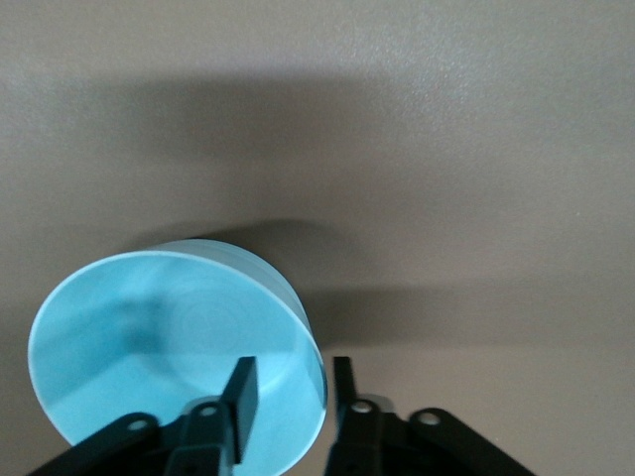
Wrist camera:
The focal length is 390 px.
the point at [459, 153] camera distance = 165 millimeters
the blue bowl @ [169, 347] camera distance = 198 millimeters
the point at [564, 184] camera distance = 168 millimeters
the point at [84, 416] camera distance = 175 millimeters
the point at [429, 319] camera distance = 192 millimeters
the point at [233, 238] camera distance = 184 millimeters
